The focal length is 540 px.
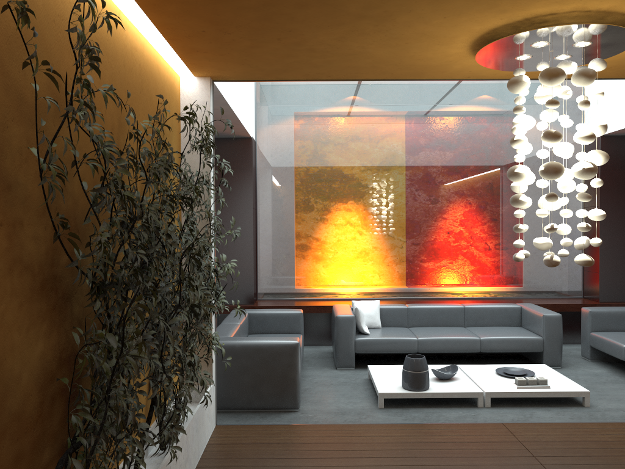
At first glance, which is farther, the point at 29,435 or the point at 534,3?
the point at 534,3

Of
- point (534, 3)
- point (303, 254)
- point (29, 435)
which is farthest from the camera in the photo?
point (303, 254)

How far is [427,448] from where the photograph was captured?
4.20 meters

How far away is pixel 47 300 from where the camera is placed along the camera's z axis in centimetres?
224

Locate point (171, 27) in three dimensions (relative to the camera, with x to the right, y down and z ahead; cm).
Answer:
(-89, -130, 340)

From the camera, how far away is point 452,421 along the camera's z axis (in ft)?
15.8

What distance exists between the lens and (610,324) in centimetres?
680

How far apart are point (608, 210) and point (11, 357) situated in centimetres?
792

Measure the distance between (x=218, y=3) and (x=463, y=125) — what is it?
590 centimetres

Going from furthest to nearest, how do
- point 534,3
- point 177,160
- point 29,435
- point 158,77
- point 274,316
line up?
point 274,316
point 177,160
point 158,77
point 534,3
point 29,435

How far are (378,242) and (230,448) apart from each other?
4.62 m

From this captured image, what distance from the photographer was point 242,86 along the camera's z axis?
22.1 ft

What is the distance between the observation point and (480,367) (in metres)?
6.01

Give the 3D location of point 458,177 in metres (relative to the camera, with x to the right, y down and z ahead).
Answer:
(2.22, -0.87, 8.23)

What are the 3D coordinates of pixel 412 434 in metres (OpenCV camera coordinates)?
(0.83, 1.65, 4.48)

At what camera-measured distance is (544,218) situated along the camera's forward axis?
8.25m

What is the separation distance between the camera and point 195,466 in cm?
390

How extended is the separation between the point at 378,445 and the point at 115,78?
10.7ft

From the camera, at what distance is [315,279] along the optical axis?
8253mm

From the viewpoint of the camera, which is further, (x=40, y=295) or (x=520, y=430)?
(x=520, y=430)

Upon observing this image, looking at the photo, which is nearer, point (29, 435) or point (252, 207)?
point (29, 435)

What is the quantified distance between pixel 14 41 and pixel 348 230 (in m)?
6.49

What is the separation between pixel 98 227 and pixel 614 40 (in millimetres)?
3362
